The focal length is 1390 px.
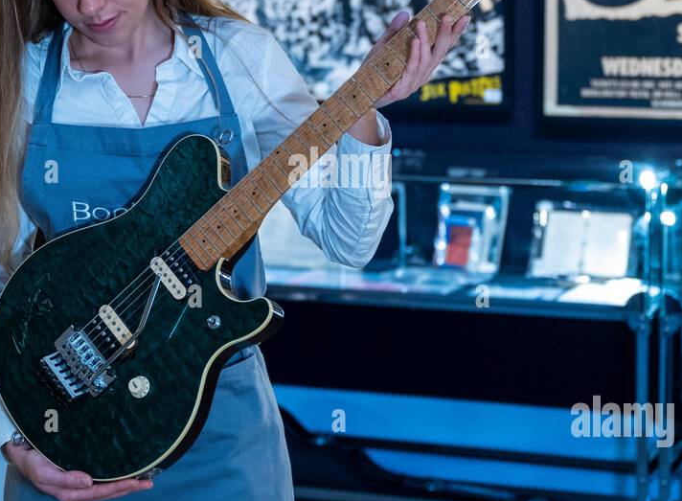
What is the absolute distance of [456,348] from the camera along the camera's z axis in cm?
402

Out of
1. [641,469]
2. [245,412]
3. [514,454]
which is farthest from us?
[514,454]

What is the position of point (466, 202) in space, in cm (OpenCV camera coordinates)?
(33, -13, 371)

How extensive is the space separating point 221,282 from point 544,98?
2249mm

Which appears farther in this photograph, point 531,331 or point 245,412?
point 531,331

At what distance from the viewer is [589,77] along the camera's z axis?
3740mm

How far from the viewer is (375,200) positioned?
1.66 m

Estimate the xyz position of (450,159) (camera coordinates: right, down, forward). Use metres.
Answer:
(0.30, -0.25, 3.81)

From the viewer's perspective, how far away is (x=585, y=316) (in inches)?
133

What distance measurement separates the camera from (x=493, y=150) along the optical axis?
386cm

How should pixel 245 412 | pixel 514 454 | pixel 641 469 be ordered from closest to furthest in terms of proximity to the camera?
pixel 245 412 → pixel 641 469 → pixel 514 454

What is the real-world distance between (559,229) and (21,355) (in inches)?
83.8

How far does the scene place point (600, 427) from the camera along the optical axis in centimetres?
390

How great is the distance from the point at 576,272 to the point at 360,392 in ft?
2.82

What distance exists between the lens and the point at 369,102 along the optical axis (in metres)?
1.69

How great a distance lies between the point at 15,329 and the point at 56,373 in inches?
3.1

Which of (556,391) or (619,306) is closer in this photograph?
(619,306)

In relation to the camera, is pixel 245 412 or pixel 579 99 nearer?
pixel 245 412

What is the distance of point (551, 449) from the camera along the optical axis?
3.95m

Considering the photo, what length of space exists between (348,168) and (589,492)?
2.44 m

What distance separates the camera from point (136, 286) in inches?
67.7

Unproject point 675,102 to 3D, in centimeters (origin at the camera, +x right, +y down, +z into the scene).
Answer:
(88, -39, 365)

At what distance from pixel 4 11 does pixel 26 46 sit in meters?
0.07
